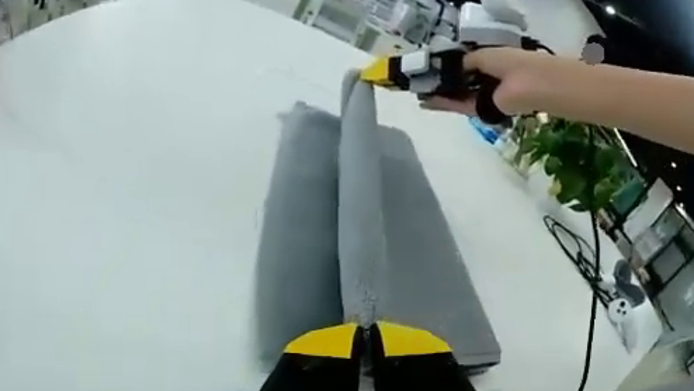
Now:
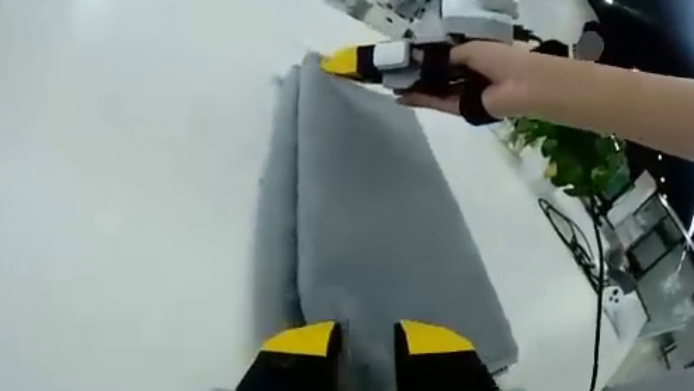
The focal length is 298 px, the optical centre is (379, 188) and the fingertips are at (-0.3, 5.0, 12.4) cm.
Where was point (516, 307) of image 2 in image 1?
[513, 321]
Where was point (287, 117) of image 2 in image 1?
[289, 149]
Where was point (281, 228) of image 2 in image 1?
[283, 246]
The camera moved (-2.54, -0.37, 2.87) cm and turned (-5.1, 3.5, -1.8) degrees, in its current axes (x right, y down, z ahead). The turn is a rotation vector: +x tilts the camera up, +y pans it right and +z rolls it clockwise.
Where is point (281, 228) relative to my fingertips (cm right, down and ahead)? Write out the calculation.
Same point in image 1: (283, 246)
Lens distortion: too large to triangulate
Depth by eye ≈ 17.4 cm
Right of the camera ≈ -6.0 cm
Down from the camera ≈ 2.4 cm
From the fingertips = (right, down, depth) - fingertips = (-6.0, 2.4, 17.4) - (-0.3, 5.0, 12.4) = (-5.7, -2.6, 5.0) cm
Would the fingertips close on that exact spot? no
